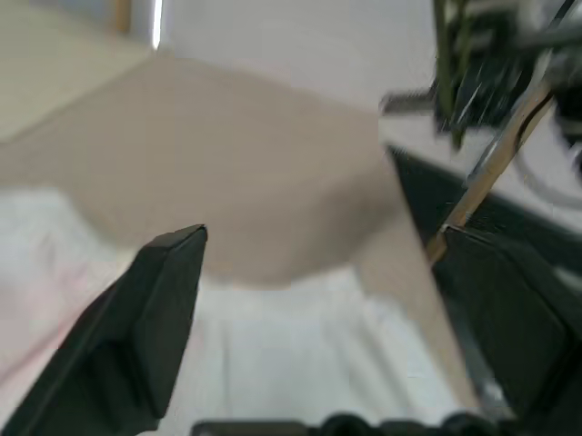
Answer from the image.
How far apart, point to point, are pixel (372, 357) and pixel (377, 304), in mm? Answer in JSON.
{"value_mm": 41}
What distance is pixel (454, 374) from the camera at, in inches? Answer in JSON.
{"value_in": 9.3}
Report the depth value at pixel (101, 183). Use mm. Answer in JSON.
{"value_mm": 292}
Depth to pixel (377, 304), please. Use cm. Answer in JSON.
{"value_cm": 25.2}
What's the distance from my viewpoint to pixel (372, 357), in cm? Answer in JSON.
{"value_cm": 22.1}
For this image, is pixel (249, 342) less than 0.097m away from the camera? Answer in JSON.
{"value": false}
